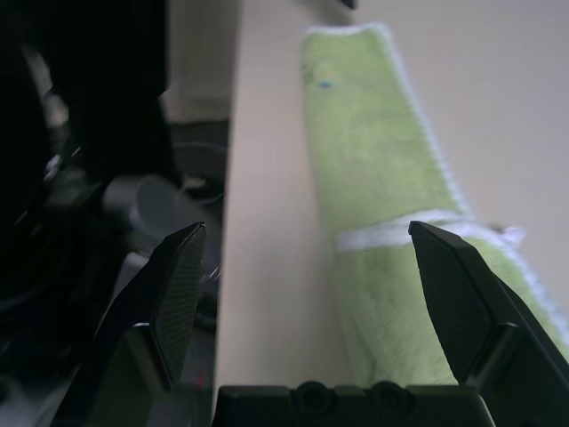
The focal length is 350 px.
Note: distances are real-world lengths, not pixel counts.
As the crow flies, the point at x=348, y=213 to the point at x=252, y=37 is 0.255 meters.
The point at x=422, y=156 lies at roughly 0.270 meters from the camera.
Between the point at x=317, y=302 and the point at x=102, y=376, the one more in the foreground is the point at x=102, y=376.
